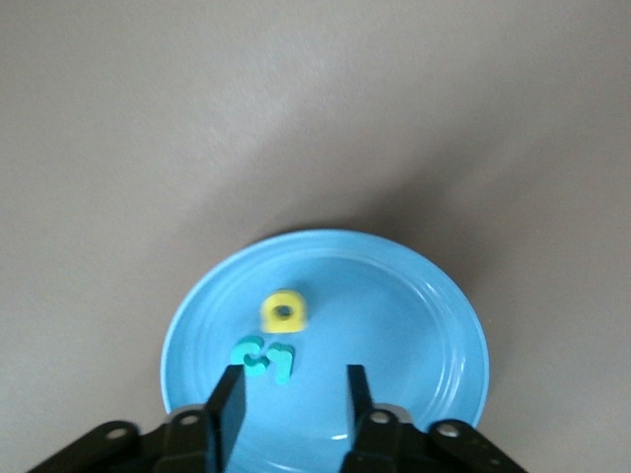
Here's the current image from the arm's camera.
**What's the horizontal offset of the blue plate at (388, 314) from the tool tip in this view?**
Right 5.4 cm

**Along the direction of approach, how far does the blue plate lie ahead of the tips?**
7.7 cm

